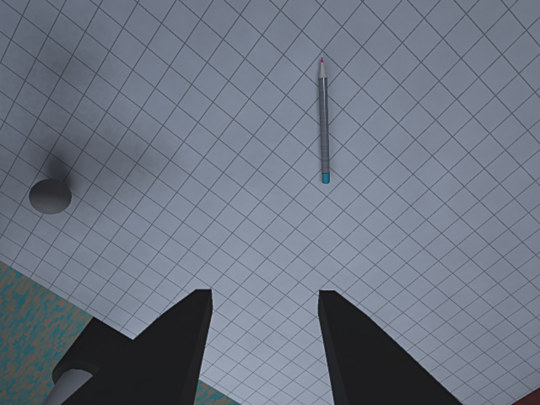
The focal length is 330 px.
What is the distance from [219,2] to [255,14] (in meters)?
0.037

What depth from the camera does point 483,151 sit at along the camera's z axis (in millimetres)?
384

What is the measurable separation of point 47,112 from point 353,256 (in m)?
0.411

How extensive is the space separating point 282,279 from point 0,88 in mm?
407

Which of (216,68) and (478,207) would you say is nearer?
(216,68)

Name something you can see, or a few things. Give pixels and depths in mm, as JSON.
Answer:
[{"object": "pen", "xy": [324, 124], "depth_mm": 368}, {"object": "ball", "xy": [50, 197], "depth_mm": 379}]

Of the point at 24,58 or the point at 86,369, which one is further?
the point at 86,369

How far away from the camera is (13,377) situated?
174.0cm

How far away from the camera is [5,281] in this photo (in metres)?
1.511

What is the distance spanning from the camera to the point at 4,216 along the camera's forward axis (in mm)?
433

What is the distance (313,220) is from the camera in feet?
1.386

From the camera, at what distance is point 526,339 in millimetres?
484

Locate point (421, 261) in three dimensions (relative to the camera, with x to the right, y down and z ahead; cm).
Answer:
(20.2, 7.9, 44.0)

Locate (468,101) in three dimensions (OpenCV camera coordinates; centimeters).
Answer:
(21.8, -11.1, 36.4)

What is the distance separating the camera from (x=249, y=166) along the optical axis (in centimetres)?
39.8

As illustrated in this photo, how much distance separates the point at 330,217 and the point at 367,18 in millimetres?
223

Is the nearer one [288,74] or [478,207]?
[288,74]

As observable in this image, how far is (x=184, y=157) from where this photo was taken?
397mm
